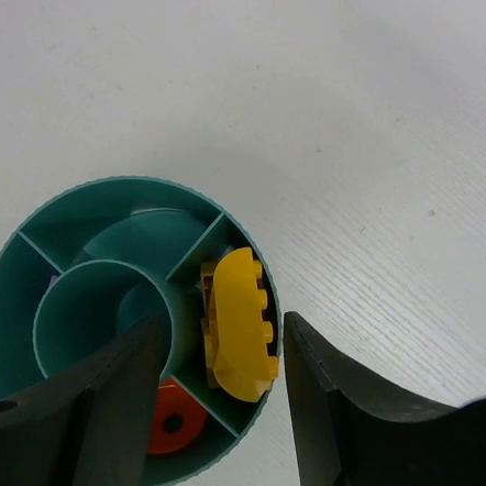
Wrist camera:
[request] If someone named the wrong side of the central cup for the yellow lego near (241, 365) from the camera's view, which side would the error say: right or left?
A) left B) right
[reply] A
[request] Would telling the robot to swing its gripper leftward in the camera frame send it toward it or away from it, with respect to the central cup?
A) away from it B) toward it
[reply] B
